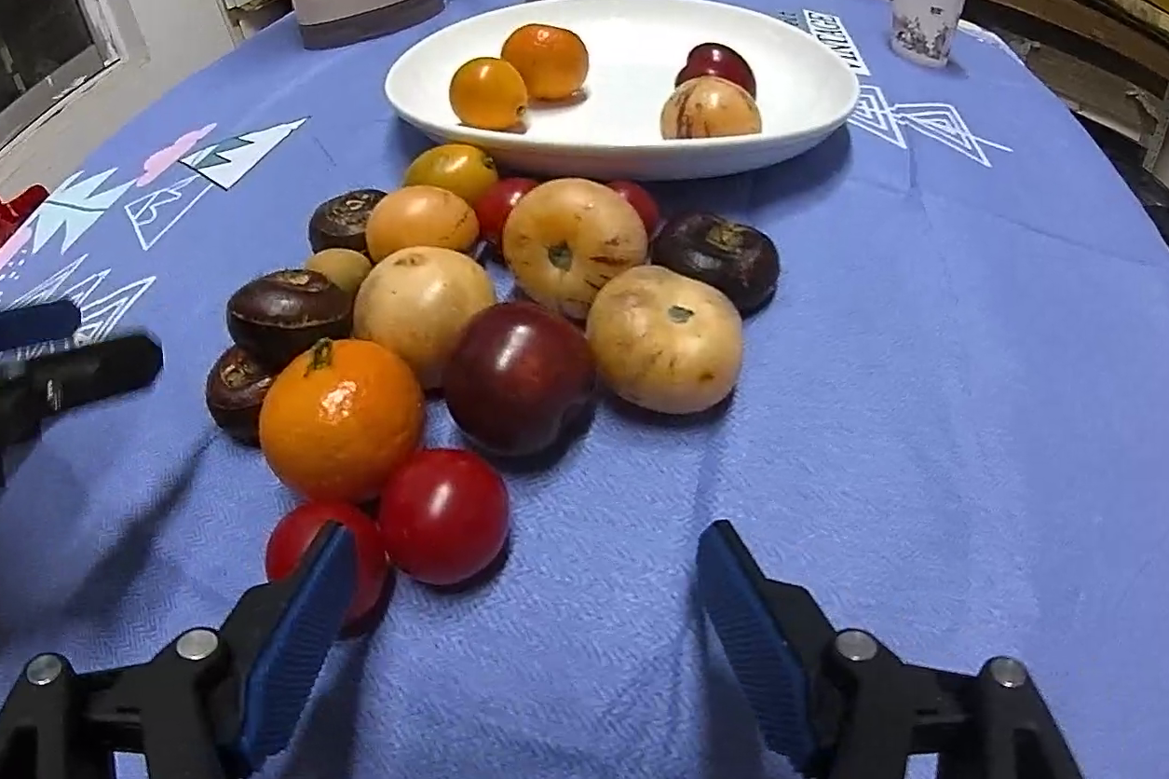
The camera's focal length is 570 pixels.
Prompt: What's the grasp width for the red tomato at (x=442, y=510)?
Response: 30 millimetres.

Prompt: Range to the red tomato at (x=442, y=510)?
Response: 125 millimetres.

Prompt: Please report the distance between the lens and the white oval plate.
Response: 340 millimetres.

